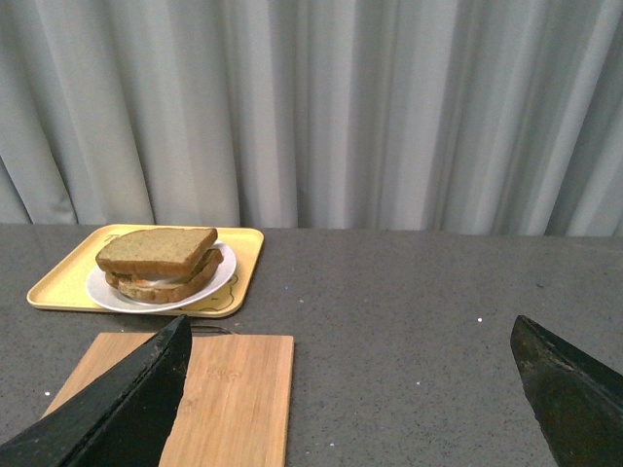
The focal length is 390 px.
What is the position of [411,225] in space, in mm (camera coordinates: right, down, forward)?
(187, -25, 732)

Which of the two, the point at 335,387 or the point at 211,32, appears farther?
the point at 211,32

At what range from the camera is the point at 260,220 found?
0.749 meters

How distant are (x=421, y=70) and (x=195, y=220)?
1.534 feet

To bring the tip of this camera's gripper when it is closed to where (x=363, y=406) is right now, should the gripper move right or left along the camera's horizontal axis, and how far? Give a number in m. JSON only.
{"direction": "right", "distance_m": 0.045}

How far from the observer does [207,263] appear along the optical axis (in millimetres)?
525

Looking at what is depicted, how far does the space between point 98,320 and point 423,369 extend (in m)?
0.421

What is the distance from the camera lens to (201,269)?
514 millimetres

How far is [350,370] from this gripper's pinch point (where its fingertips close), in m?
0.364

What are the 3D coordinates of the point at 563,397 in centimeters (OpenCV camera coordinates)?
(5.3, 3.4, 8.1)

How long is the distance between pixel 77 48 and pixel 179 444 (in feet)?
1.824

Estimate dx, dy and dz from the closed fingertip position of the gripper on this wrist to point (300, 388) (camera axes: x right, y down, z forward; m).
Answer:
(-0.021, 0.140, 0.317)

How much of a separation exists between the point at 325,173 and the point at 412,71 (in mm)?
221

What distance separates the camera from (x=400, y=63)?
0.613m

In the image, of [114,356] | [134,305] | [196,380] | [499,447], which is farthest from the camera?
[134,305]

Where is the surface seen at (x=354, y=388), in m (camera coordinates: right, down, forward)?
(0.046, 0.162, 0.417)

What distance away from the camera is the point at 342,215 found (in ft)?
2.390

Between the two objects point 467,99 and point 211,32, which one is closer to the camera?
point 211,32

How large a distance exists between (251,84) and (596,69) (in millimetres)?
521

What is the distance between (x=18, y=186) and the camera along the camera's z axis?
69.0 cm

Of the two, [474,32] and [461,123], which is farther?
[461,123]

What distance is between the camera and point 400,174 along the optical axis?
69.2cm

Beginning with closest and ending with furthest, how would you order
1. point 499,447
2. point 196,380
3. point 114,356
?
point 499,447 → point 196,380 → point 114,356

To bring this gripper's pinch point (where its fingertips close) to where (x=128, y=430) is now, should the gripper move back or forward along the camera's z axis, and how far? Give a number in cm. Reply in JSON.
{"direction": "back", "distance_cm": 2.9}

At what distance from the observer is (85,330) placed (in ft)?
1.635

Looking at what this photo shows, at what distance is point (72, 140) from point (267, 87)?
1.145ft

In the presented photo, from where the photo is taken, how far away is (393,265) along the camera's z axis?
63.0cm
